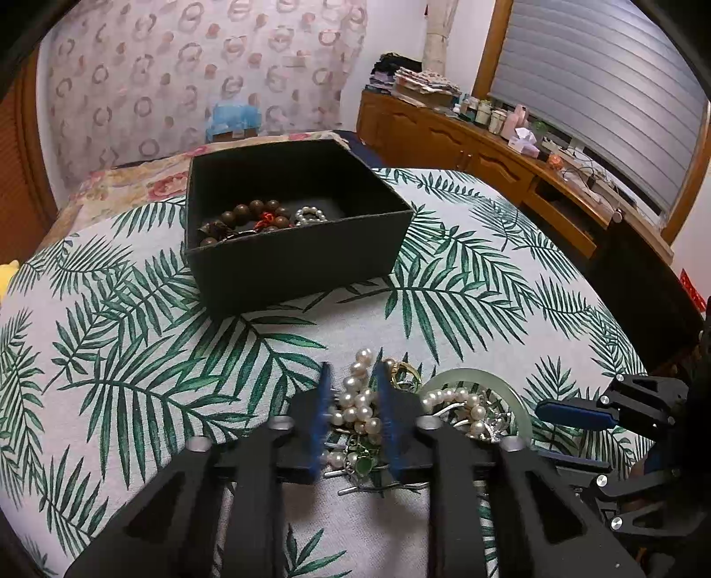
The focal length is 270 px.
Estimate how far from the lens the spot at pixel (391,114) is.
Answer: 60.9 in
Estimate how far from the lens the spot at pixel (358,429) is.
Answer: 4.5 in
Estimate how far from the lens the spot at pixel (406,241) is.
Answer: 9.0 in
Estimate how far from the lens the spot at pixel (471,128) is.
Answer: 45.6 in
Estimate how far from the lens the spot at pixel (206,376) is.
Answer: 5.0 in
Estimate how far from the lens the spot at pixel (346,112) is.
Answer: 70.4 in
